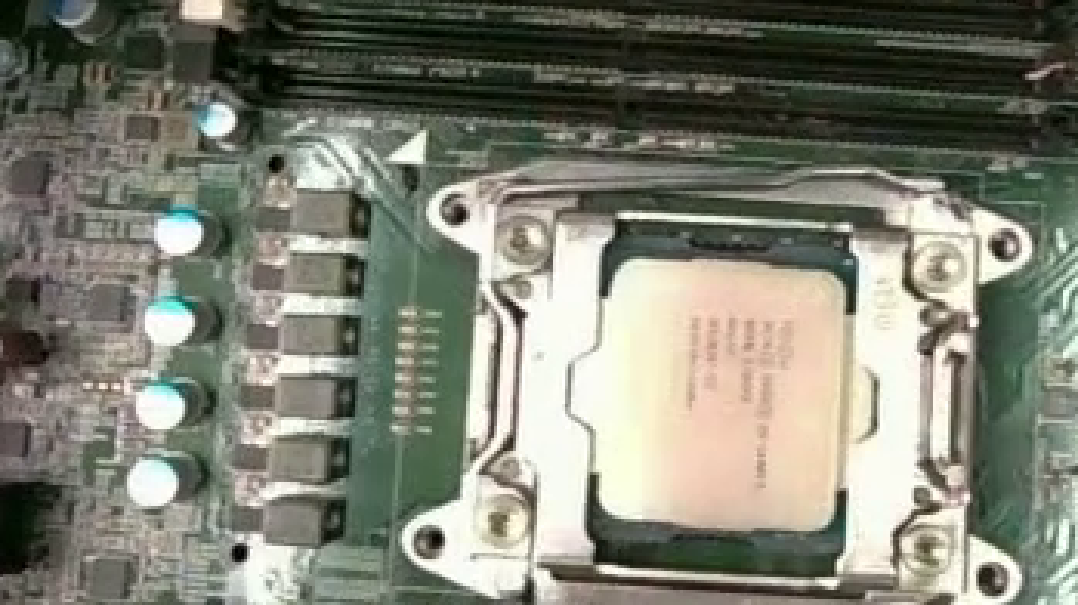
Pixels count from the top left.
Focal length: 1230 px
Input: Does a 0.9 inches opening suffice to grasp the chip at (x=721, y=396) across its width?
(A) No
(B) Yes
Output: A
